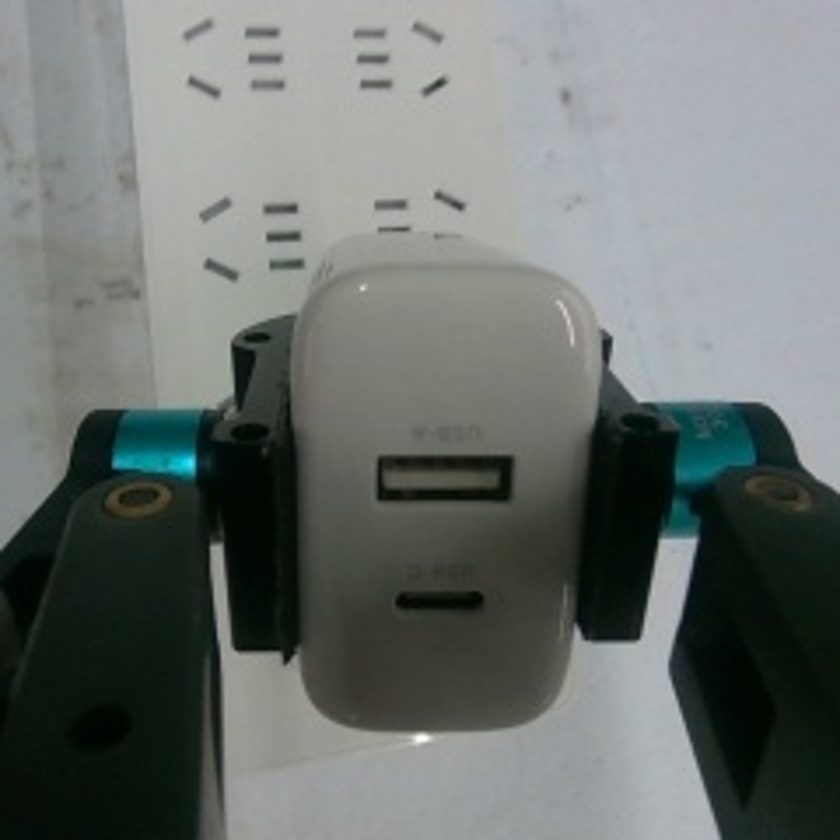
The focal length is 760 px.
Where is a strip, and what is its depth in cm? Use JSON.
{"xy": [320, 120], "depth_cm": 17.3}
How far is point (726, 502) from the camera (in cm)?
7.4
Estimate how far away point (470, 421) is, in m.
0.085
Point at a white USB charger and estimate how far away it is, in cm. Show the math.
Position in the image: (439, 509)
Opposite edges: (299, 488), (586, 488)
Size in the image = 586 - 299 = 287 px
Real size ~ 3.3 cm
Depth = focal length * real size / size in the image = 760 * 3.3 / 287 = 8.7 cm
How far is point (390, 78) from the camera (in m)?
0.178
